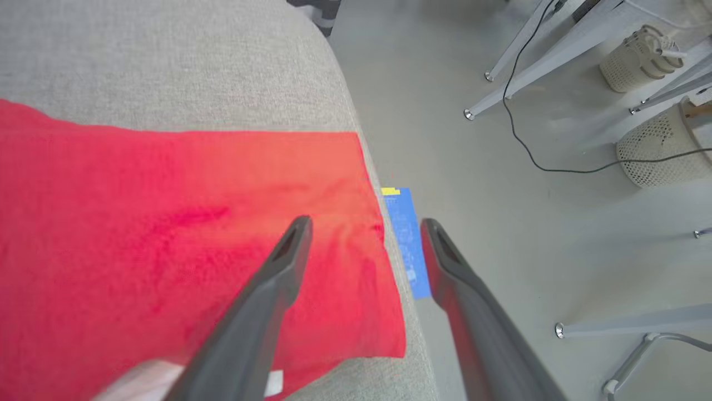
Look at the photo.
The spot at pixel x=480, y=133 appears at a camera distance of 0.962 m.
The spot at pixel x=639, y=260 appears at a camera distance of 0.950 m.
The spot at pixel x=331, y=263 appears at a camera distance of 0.178 m.
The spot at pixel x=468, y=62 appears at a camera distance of 1.055 m.
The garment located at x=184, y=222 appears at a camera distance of 0.160 m.
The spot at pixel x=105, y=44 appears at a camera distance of 0.175 m.
